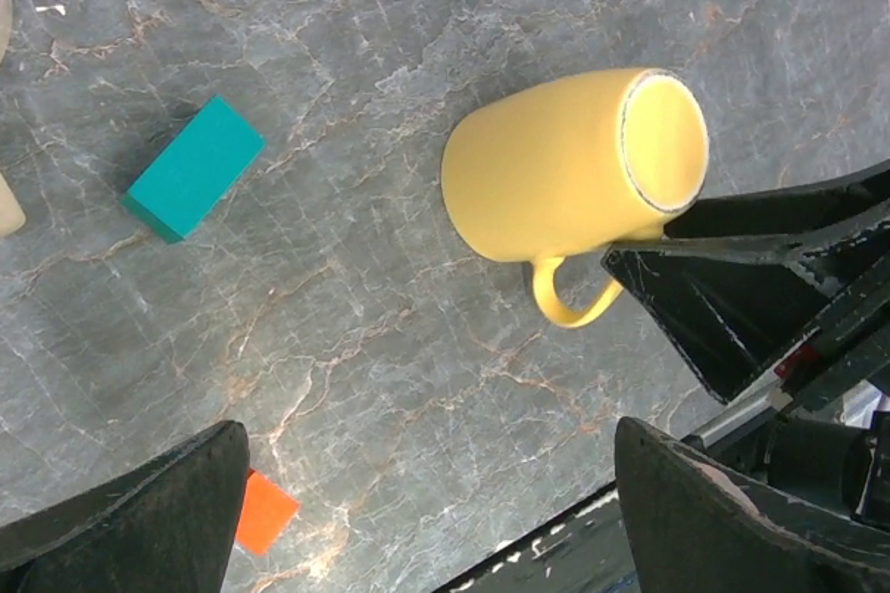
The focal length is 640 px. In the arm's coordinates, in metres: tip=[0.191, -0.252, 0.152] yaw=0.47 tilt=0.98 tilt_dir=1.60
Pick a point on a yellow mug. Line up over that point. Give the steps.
Yellow mug: at (575, 161)
Going straight down, the gripper lands at: (252, 391)
Offset right in the image ≈ 0.108 m
Offset up in the image ≈ 0.093 m
Image right, in the arm's axes = (cos(yaw), sin(yaw)) = (cos(0.47), sin(0.47)) = (0.892, 0.453)
Image up, in the arm's axes = (-sin(yaw), cos(yaw)) = (-0.453, 0.892)
Move = offset right · image right + offset up · image up = 0.108 · (0.892, 0.453) + 0.093 · (-0.453, 0.892) = (0.054, 0.132) m
New position = tip + move = (0.191, -0.252) + (0.054, 0.132) = (0.245, -0.120) m
Distance to move = √(0.054² + 0.132²) = 0.143 m
Lined up before moving (within 0.02 m)? 0.143 ≥ 0.02, so no
